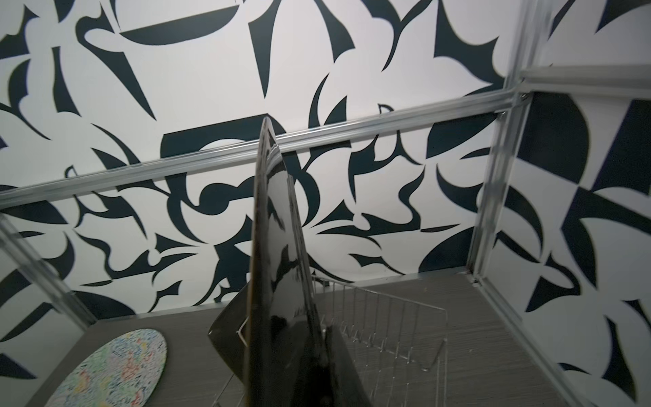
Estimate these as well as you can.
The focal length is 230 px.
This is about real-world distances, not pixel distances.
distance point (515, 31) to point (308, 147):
41.7 cm
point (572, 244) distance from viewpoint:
39.5 cm
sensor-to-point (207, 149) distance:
48.0 cm
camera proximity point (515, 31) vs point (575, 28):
point (575, 28)
